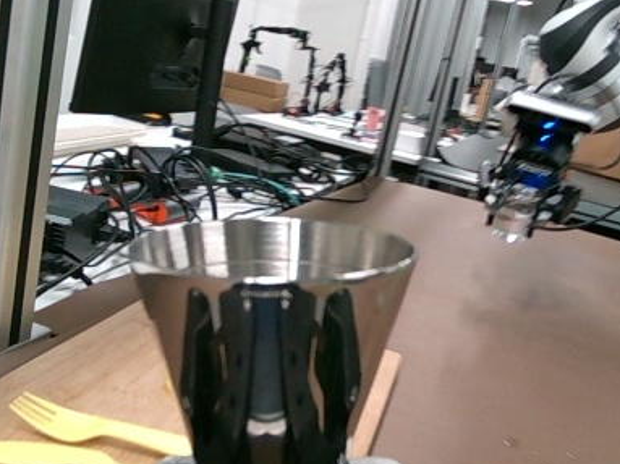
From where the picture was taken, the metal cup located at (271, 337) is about 8 centimeters away.
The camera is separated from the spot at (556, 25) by 77 centimeters.
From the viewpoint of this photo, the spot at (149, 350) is 49 centimeters away.
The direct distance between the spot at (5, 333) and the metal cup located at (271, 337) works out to 44 centimeters.
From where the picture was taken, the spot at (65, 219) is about 64 centimeters away.
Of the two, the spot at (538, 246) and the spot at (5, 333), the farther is the spot at (538, 246).
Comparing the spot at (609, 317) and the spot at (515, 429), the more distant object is the spot at (609, 317).
